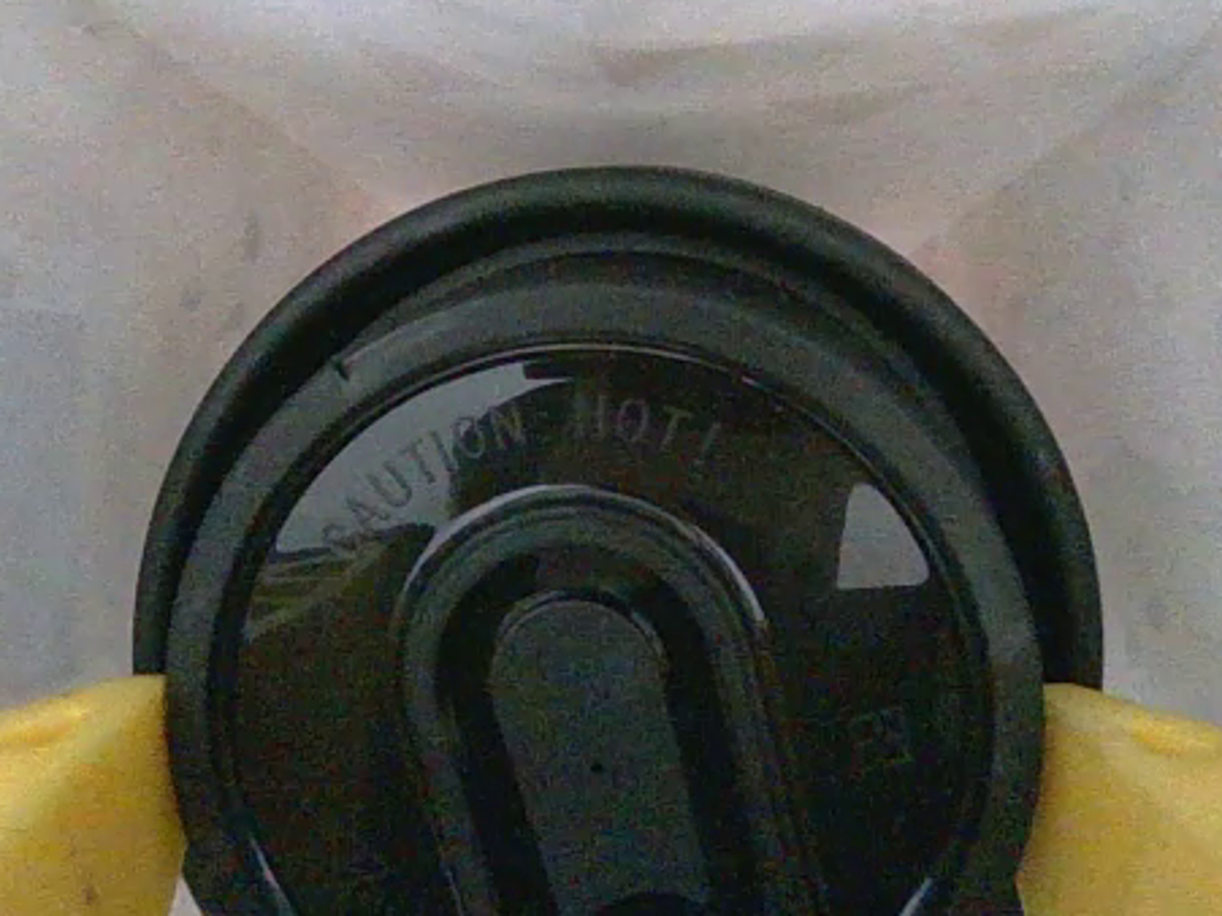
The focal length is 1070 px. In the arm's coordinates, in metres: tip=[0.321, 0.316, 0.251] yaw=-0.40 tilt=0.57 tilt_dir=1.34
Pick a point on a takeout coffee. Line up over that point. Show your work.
Takeout coffee: at (605, 518)
Where the gripper would land: (600, 733)
Error right in the picture ≈ 0.002 m
Error up in the picture ≈ 0.019 m
Picture right, in the arm's axes = (cos(yaw), sin(yaw)) = (cos(-0.40), sin(-0.40)) = (0.921, -0.389)
Picture up, in the arm's axes = (-sin(yaw), cos(yaw)) = (0.389, 0.921)
Move = error right * picture right + error up * picture up = 0.002 * (0.921, -0.389) + 0.019 * (0.389, 0.921) = (0.009, 0.017) m
Target = tip + move = (0.321, 0.316) + (0.009, 0.017) = (0.330, 0.333) m
Length of the move = sqrt(0.009^2 + 0.017^2) = 0.019 m
Lined up already (within 0.02 m)? 0.019 < 0.02, so yes
